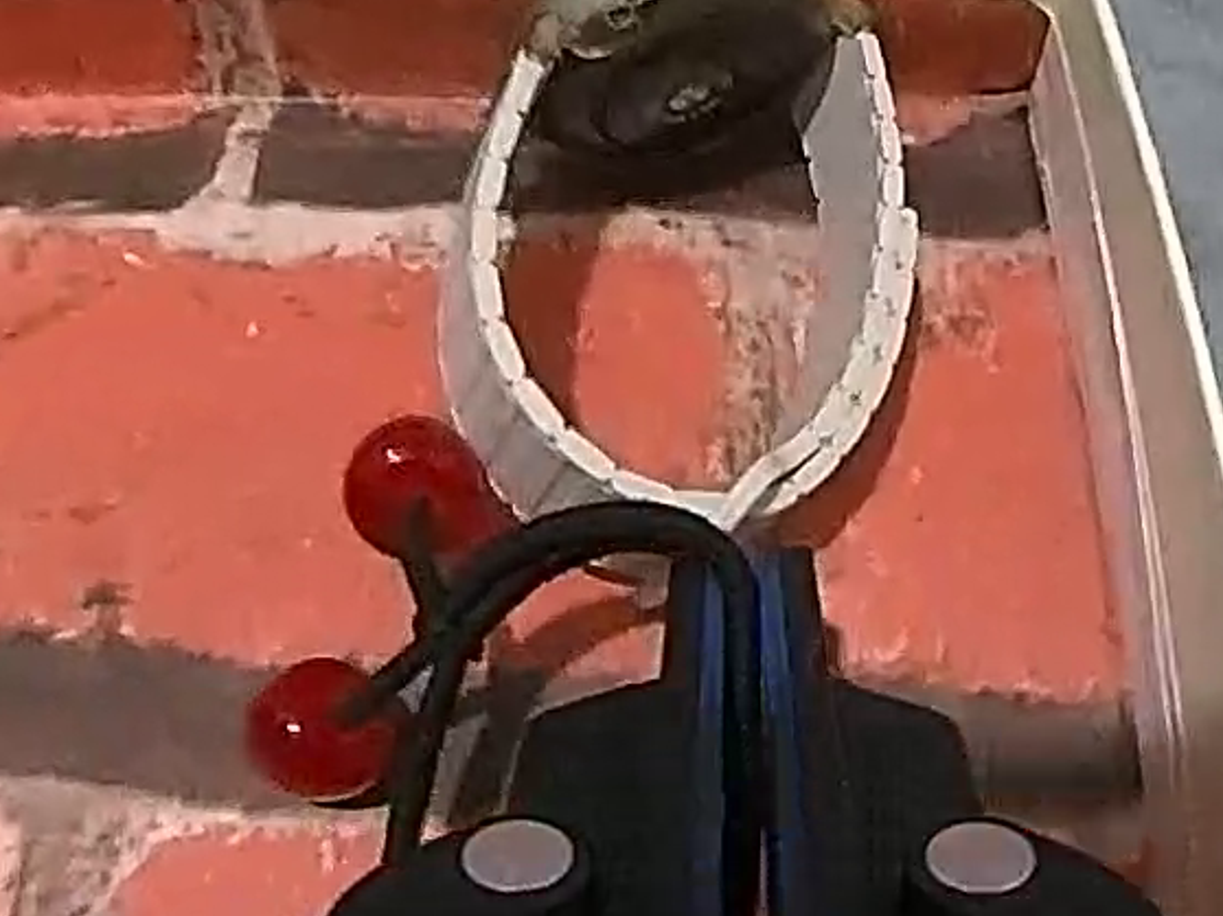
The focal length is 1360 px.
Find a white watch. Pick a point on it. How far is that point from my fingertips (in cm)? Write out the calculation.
Where the fingertips would meet: at (733, 633), depth ≈ 12.9 cm
White watch: at (691, 36), depth ≈ 16.0 cm
Ahead = object depth - fingertip depth = 16.0 - 12.9 = 3.1 cm
Right of the fingertips ≈ -0.5 cm
Down from the fingertips ≈ -6.3 cm
Total distance = √(ahead² + right² + down²) = √(3.1² + (-0.5)² + (-6.3)²) = 7.0 cm
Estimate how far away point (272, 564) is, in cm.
15.2
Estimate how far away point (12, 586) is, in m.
0.148
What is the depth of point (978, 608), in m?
0.152
